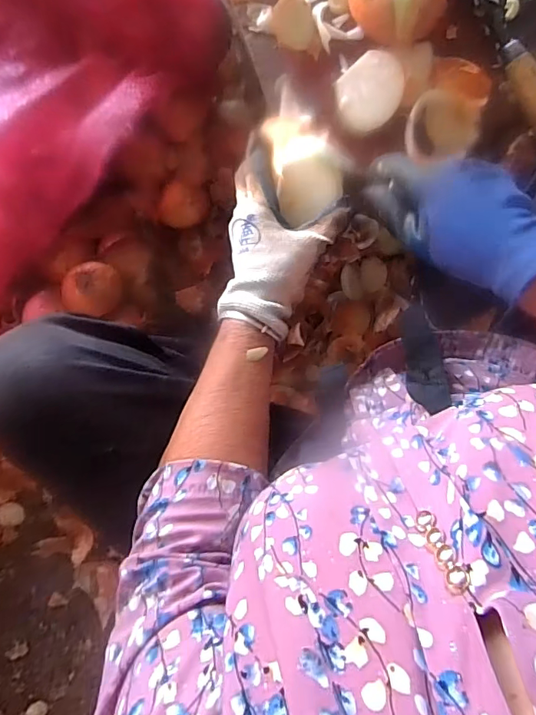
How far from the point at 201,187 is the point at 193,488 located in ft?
1.528

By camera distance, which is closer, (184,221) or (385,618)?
(385,618)

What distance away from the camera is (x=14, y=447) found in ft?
1.122

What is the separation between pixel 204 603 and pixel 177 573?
0.027 m

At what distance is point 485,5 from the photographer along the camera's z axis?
0.390m

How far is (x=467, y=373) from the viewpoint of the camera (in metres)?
0.385

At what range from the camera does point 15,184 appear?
56.6cm

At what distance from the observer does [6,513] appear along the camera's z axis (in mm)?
829

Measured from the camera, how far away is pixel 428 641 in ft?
0.649

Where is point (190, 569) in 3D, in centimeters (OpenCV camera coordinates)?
(-4.4, 12.4, 30.2)

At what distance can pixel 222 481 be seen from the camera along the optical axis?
334 mm

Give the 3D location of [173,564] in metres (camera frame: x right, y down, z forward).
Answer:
(-0.054, 0.122, 0.307)

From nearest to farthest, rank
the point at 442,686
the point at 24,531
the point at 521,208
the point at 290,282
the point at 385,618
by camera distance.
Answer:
1. the point at 442,686
2. the point at 385,618
3. the point at 521,208
4. the point at 290,282
5. the point at 24,531

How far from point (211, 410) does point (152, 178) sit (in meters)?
0.434

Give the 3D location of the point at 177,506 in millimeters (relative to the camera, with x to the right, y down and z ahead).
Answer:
(-57, 95, 328)

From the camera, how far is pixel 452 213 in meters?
0.307

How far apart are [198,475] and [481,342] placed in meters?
0.288

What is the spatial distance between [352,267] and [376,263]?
0.039 meters

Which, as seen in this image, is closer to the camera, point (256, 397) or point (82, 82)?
point (256, 397)

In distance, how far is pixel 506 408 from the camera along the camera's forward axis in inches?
10.56

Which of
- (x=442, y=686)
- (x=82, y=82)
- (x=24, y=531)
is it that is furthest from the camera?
(x=24, y=531)

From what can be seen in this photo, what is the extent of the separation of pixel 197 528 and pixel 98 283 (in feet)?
1.316

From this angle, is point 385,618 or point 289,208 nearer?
point 385,618
